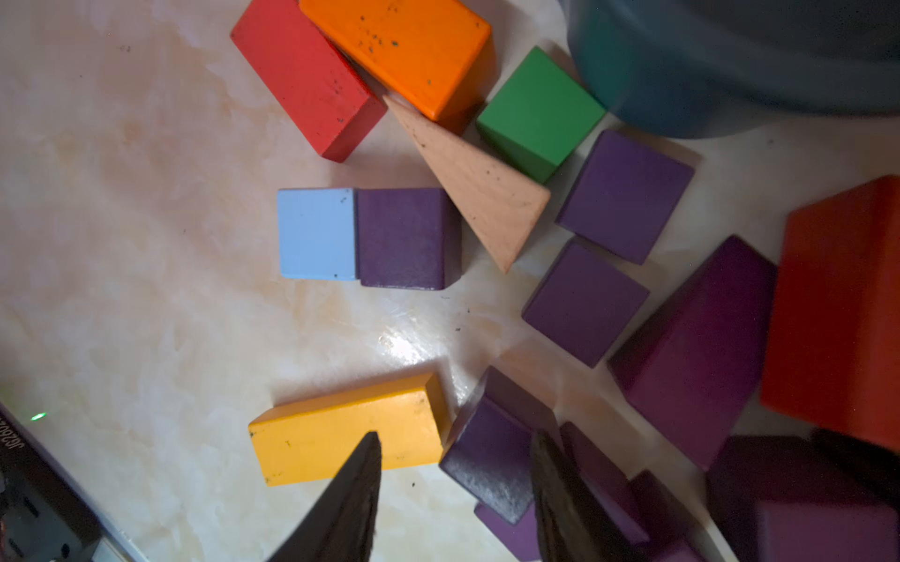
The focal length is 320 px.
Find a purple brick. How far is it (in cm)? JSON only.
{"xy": [629, 186], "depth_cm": 9.8}
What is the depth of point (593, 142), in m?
0.111
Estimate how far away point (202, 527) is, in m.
0.175
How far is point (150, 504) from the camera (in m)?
0.182
